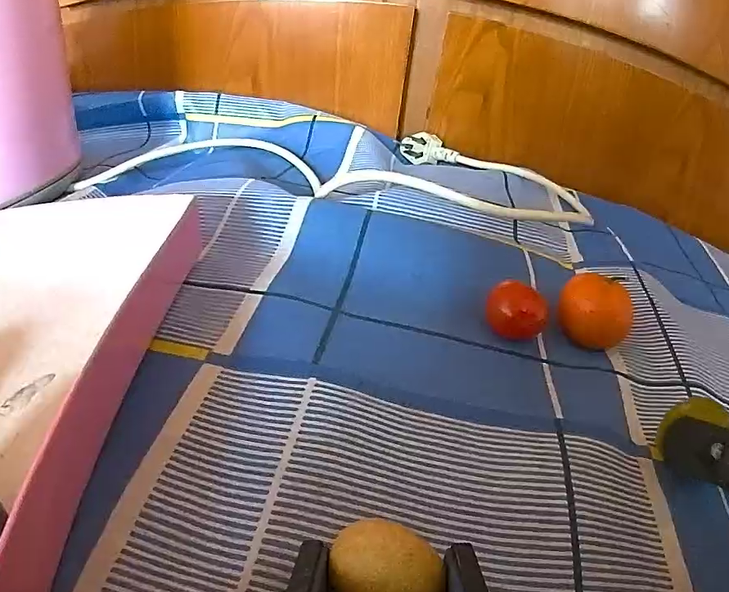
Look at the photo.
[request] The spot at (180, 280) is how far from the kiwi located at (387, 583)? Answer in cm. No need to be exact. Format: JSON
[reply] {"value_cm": 16}
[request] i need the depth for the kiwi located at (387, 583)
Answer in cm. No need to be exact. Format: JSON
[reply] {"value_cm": 9}
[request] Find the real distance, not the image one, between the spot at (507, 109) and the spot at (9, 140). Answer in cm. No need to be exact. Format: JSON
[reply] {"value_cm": 40}
